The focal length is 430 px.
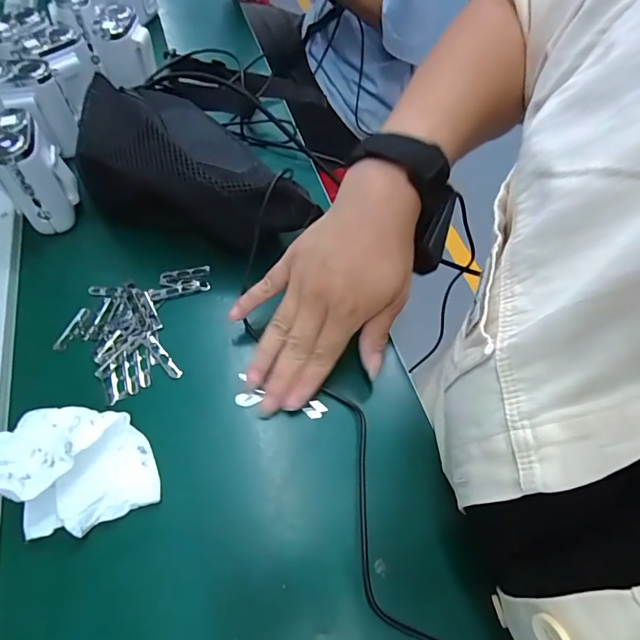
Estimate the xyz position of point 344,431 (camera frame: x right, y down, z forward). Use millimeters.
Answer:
(17, 81, 302)

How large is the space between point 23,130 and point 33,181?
0.137ft

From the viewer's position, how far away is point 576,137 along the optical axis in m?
0.19

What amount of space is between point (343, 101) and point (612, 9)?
2.117 feet

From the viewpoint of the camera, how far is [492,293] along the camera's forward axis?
0.20m

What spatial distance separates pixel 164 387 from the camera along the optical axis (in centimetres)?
31.7

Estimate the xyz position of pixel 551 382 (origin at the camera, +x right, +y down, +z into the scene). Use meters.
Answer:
(0.089, 0.025, 0.166)

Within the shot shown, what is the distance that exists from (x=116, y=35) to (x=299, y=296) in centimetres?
37.8

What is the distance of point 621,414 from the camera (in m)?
0.15

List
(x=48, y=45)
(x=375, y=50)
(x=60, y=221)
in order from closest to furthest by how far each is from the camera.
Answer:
(x=60, y=221) < (x=48, y=45) < (x=375, y=50)

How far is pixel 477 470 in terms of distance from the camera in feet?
0.60

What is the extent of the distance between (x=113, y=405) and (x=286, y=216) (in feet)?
0.66

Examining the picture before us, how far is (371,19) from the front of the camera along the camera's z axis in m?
0.75

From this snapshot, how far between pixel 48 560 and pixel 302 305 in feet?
0.75

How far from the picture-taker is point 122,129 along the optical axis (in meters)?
0.41

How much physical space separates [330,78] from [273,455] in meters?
0.73

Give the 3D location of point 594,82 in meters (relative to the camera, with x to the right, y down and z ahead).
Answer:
(0.118, -0.101, 0.200)

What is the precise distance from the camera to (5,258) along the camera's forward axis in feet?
1.25

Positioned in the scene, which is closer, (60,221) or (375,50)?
(60,221)

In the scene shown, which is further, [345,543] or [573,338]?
[345,543]

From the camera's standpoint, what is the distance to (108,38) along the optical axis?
0.46 metres

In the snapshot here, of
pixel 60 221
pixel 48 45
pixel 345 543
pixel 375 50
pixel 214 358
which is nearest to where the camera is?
pixel 345 543

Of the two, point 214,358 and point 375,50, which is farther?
point 375,50
